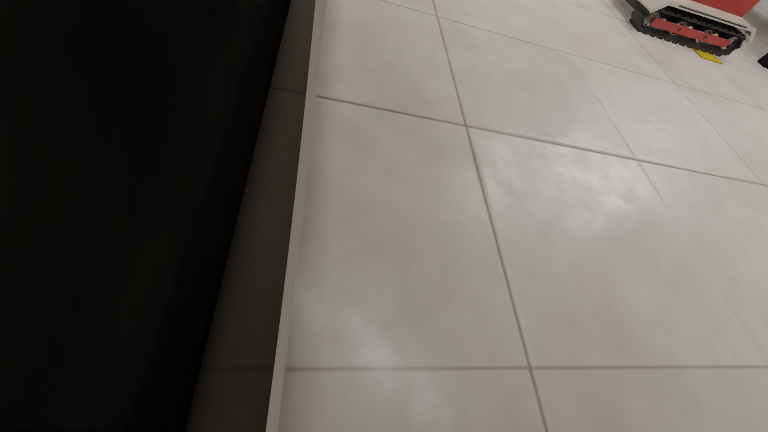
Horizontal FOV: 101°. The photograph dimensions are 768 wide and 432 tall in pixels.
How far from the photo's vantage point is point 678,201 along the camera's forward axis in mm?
711

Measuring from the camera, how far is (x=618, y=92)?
37.23 inches

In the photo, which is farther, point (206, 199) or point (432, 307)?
point (432, 307)

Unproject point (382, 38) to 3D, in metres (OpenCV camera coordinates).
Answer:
(-0.004, -0.416, 0.750)

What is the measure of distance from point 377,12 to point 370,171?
0.536 meters

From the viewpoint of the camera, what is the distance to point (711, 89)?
3.893 ft

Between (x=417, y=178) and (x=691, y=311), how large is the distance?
1.677 ft

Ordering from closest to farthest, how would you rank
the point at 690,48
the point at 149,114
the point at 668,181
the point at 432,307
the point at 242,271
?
the point at 149,114 → the point at 242,271 → the point at 432,307 → the point at 668,181 → the point at 690,48

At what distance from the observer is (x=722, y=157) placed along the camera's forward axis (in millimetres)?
895

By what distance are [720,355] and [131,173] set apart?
2.539 feet

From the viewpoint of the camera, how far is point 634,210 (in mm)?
649

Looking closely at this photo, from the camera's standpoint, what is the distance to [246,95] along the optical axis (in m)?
0.381

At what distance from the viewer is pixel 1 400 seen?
96 millimetres

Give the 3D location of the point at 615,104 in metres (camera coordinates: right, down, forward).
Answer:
(0.647, -0.312, 0.895)

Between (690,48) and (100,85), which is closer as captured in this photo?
(100,85)

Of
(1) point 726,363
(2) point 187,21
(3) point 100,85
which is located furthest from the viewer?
(1) point 726,363

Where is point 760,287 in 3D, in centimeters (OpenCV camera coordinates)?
(73.2, 13.9, 62.3)

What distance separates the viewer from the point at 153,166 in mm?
173

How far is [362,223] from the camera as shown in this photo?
1.500 feet

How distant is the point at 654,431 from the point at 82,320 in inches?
23.10

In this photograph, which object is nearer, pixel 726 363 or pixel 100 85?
pixel 100 85

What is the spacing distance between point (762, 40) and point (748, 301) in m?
2.426

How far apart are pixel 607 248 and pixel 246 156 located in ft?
1.999
